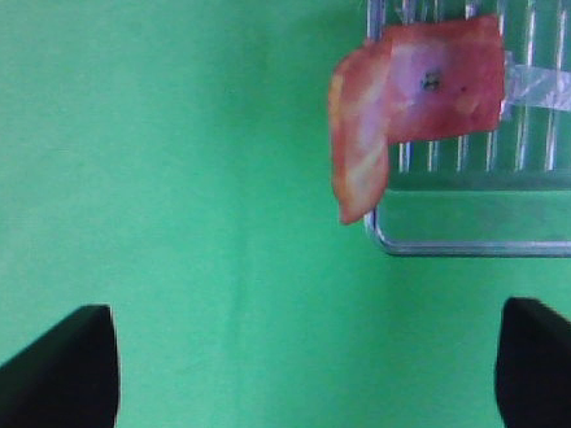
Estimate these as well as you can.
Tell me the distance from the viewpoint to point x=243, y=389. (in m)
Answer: 0.282 meters
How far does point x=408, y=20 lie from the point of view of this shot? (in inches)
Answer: 9.1 inches
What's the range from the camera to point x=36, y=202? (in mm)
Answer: 260 millimeters
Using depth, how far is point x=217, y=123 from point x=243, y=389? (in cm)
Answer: 11.6 centimeters
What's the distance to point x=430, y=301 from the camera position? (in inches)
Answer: 10.4 inches
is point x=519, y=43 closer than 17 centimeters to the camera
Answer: no
